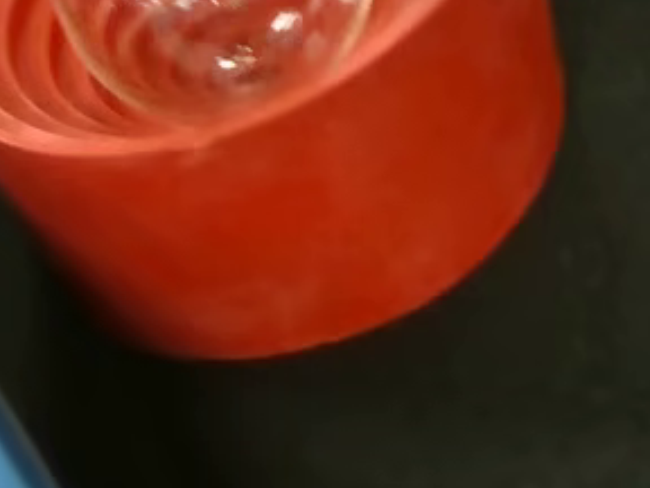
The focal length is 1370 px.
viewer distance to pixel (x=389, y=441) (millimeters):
196
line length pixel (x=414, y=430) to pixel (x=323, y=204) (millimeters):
35
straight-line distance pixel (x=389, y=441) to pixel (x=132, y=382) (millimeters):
44
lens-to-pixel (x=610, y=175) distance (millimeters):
217
